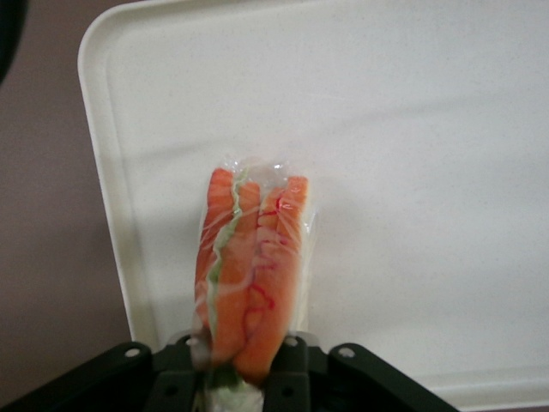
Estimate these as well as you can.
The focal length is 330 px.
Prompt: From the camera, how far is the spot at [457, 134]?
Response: approx. 19.6 centimeters

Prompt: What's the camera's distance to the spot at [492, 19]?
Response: approx. 18.7 centimeters

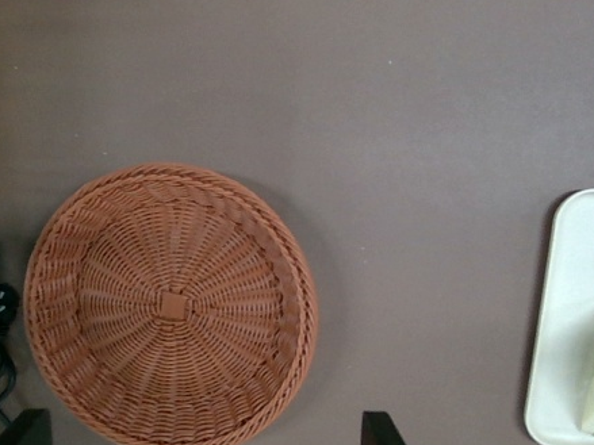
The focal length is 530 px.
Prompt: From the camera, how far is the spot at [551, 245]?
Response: approx. 53.3 centimeters

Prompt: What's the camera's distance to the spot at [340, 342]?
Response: approx. 55.1 centimeters

